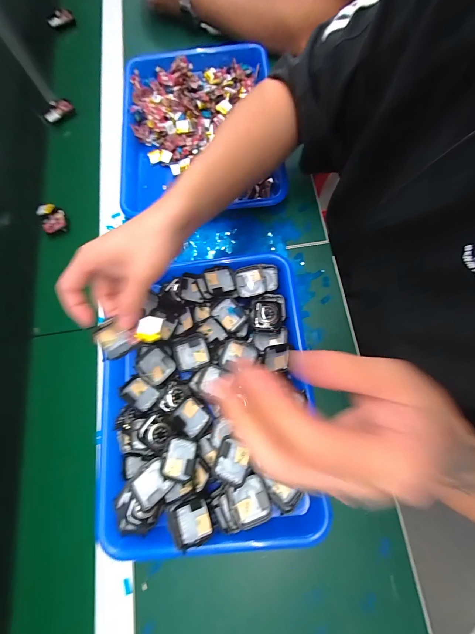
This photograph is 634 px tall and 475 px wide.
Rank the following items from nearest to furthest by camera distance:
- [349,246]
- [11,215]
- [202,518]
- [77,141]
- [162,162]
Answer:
[202,518]
[349,246]
[162,162]
[77,141]
[11,215]

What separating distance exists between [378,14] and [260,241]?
0.24 m

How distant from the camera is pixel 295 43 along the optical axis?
465mm

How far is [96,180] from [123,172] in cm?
27.3

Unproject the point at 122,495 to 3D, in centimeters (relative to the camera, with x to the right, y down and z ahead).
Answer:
(-12.8, 19.9, 30.5)

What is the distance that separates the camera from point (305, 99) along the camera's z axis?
0.28 metres

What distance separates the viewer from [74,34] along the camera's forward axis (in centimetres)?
57.1

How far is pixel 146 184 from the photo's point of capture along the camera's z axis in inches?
17.05

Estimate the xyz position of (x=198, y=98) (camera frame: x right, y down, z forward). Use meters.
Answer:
(-0.059, -0.331, 0.413)

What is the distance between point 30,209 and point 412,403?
1414mm

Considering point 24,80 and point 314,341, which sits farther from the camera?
point 24,80

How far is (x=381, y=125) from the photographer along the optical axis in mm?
267

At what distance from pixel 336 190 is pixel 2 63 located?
1167 mm

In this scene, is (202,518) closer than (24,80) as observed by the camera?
Yes

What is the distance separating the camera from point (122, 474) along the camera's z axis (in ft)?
1.04

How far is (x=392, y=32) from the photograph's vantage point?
0.716 ft

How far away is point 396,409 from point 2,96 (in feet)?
4.70

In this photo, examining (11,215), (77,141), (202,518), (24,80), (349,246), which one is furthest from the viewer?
(11,215)

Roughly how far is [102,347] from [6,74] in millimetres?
1192

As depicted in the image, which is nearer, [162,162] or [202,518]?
[202,518]

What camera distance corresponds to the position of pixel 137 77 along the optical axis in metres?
0.47

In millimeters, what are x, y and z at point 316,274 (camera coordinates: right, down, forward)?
(111, -60, 384)

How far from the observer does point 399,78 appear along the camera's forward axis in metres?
0.23
